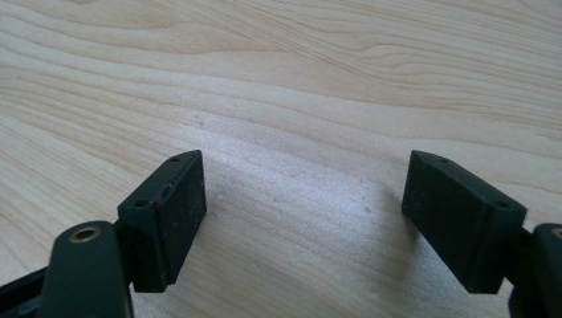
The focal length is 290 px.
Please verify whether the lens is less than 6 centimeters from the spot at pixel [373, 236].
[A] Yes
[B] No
B
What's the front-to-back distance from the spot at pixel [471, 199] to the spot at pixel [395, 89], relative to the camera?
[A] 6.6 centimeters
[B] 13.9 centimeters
A
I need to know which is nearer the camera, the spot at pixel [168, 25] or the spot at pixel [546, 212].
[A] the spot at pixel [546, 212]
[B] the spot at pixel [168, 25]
A
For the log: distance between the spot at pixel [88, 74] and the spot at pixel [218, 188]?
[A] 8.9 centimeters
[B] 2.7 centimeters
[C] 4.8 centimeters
A
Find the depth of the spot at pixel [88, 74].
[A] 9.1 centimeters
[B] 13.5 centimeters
B
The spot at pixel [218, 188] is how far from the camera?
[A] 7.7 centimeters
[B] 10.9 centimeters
B
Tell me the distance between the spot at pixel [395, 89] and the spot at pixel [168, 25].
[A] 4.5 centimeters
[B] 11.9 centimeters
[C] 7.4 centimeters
B
